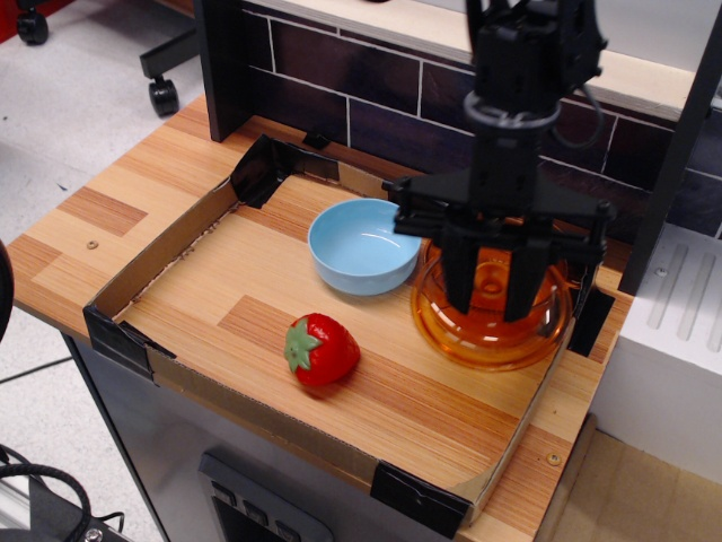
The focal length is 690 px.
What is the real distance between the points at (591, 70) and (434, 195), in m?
0.086
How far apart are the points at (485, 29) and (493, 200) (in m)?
0.075
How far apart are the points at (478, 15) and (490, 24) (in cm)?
1.3
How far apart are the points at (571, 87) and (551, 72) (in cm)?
1.1
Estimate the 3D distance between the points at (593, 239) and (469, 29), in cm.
11.2
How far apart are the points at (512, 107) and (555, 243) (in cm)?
7.3
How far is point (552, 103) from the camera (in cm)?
29.3
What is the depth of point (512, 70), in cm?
27.6
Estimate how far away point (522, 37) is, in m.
0.267
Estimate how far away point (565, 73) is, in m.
0.273
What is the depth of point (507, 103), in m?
0.285
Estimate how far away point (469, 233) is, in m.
0.333
